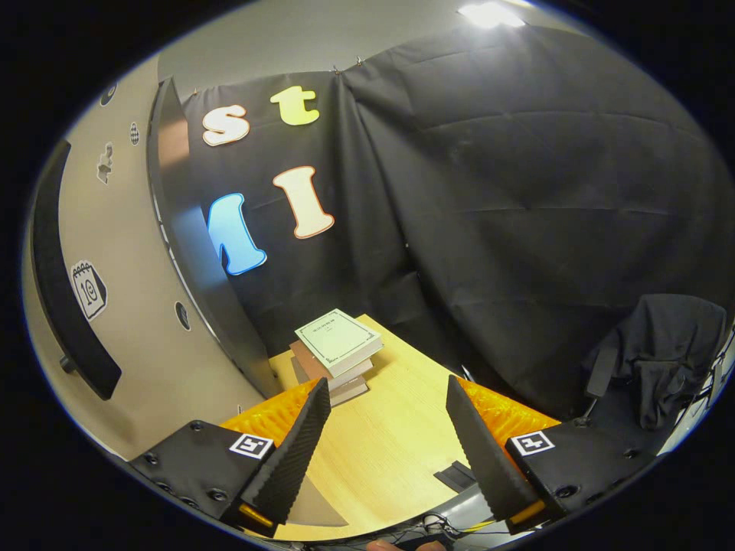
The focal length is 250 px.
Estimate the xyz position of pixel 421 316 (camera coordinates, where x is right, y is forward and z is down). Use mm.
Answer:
(212, 932, 183)

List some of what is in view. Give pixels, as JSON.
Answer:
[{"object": "door", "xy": [116, 306]}]

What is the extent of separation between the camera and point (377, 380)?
0.573 metres

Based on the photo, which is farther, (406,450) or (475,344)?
(475,344)

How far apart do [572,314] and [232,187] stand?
1.171 m

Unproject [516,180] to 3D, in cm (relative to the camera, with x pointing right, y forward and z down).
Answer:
(39.8, 52.6, -29.9)

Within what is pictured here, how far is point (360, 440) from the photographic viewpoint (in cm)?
41.8

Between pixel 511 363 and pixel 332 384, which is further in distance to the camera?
pixel 511 363

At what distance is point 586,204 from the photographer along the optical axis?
40.2 cm

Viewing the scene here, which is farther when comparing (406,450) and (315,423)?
(406,450)

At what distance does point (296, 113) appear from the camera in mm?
784

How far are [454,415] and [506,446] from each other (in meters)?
0.060

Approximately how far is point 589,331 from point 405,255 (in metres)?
0.720

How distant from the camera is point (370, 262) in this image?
0.948 meters

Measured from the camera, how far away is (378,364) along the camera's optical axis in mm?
626

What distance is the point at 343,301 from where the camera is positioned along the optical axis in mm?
961

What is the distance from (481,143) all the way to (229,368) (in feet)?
2.753

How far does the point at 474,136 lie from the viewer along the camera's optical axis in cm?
55.9
